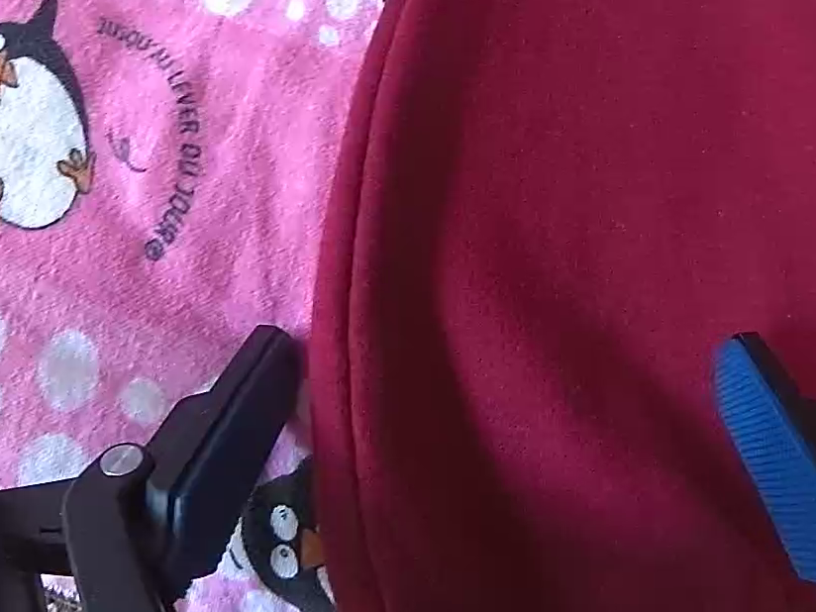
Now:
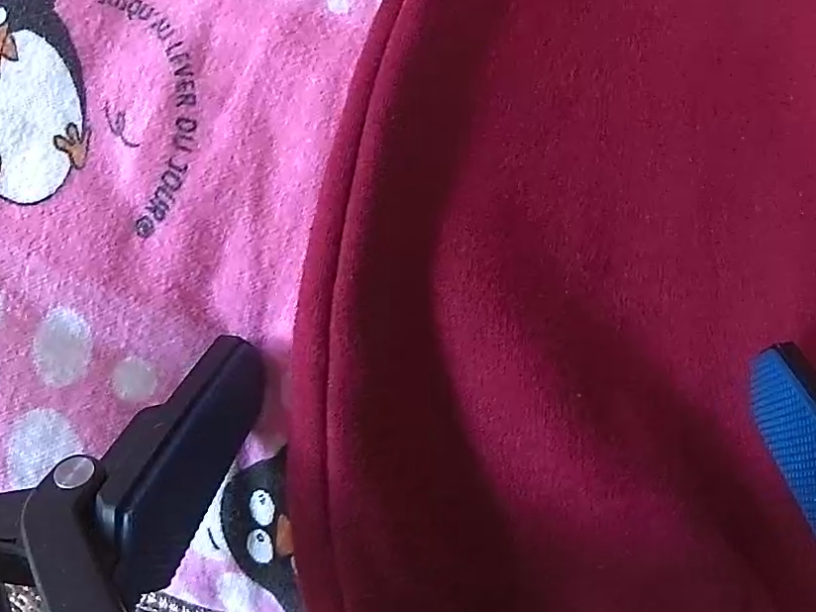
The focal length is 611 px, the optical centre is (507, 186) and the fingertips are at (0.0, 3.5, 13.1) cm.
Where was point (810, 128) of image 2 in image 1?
[763, 141]
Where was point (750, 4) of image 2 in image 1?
[701, 31]
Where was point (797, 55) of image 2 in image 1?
[747, 76]
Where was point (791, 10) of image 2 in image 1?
[740, 35]
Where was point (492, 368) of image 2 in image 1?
[497, 367]
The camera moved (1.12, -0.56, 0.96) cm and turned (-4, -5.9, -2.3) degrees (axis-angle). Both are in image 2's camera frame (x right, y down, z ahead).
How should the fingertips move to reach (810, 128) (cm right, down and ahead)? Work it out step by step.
In image 1: (763, 141)
Lens distortion: too large to triangulate
Depth ≈ 14.3 cm
Right of the camera ≈ 7.8 cm
Down from the camera ≈ -1.5 cm
Offset = (right, down, depth) - fingertips = (7.8, -1.5, 14.3) - (0.0, 3.5, 13.1) = (7.8, -5.0, 1.2) cm
Would the fingertips close on that exact spot? no
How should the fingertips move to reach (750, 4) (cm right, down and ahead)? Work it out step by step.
In image 1: (701, 31)
Lens distortion: too large to triangulate
Depth ≈ 14.8 cm
Right of the camera ≈ 6.4 cm
Down from the camera ≈ -4.8 cm
Offset = (right, down, depth) - fingertips = (6.4, -4.8, 14.8) - (0.0, 3.5, 13.1) = (6.4, -8.3, 1.7) cm
Would the fingertips close on that exact spot? no
